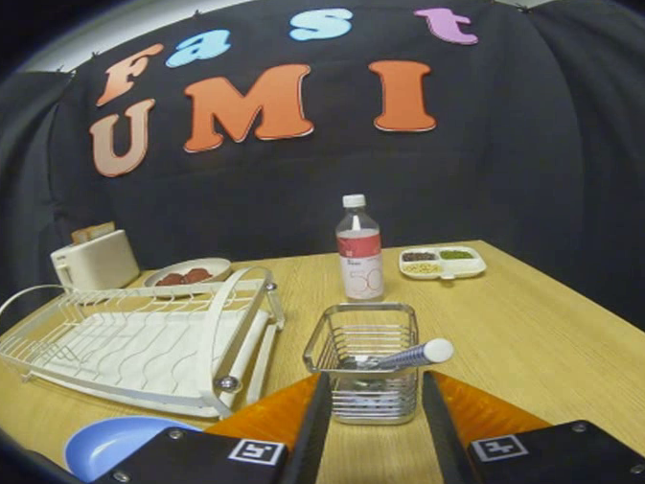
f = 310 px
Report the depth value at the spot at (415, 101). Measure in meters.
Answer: 0.635
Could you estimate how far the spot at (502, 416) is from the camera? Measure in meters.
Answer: 0.080
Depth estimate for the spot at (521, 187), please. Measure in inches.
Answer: 26.6
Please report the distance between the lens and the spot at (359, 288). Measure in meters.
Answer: 0.443
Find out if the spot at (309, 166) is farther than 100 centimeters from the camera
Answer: No.
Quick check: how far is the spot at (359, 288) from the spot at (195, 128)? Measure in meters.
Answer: 0.583
